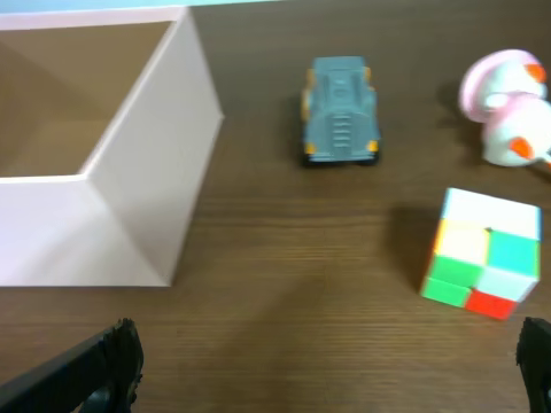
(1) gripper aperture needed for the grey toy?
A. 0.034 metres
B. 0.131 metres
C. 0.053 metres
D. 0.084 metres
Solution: C. 0.053 metres
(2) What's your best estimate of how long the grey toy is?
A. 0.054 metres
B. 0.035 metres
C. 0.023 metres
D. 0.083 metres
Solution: D. 0.083 metres
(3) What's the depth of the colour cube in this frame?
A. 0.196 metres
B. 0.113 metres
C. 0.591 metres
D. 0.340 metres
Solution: A. 0.196 metres
